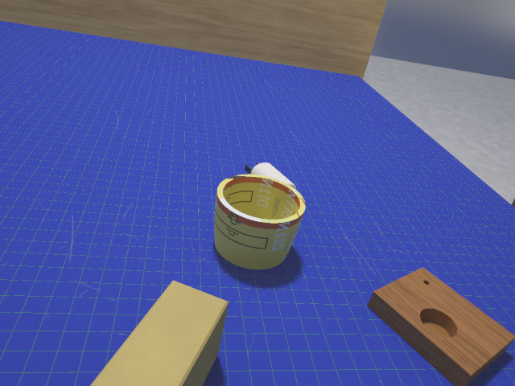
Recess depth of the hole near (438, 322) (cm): 1.1
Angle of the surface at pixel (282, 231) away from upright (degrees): 2
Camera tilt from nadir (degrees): 60
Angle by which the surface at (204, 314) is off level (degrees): 0
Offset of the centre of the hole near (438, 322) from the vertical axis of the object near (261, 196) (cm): 15.1
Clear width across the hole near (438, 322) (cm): 2.6
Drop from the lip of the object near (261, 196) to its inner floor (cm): 4.5
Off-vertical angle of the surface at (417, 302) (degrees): 90
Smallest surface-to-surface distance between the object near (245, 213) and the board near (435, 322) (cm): 7.0
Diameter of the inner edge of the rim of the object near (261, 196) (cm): 6.2
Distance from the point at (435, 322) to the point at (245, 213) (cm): 17.2
